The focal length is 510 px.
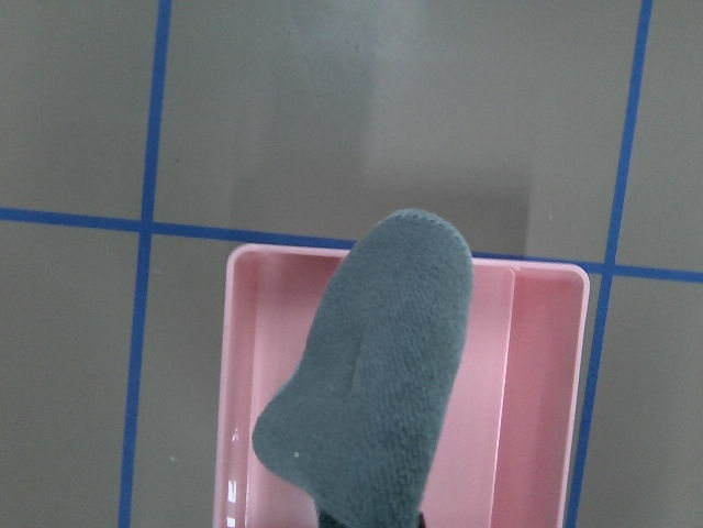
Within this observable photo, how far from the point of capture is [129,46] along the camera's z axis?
16.06 inches

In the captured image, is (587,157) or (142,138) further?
(587,157)

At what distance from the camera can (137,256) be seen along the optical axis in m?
0.42

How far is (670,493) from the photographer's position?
1.582 ft

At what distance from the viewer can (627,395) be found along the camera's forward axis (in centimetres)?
47.0

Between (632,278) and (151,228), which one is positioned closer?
(151,228)

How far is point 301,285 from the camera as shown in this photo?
17.09 inches

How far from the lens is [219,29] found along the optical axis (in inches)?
16.24

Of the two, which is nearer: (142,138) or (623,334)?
(142,138)

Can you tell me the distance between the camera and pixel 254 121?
421mm

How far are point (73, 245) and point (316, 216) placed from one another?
20.2 cm

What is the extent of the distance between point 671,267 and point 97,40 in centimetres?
53.1

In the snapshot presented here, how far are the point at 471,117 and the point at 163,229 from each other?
0.28 meters

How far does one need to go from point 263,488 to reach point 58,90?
373mm

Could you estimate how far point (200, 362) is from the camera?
436 mm

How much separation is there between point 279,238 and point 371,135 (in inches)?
4.60

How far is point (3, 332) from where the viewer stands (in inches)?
16.58

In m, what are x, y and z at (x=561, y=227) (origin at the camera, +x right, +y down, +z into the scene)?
(0.185, -0.031, 0.450)

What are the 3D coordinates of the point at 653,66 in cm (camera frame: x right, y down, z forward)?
(26.3, -17.2, 44.4)

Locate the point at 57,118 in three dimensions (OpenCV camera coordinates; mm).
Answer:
(-238, -116, 408)

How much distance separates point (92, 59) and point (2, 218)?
148 mm
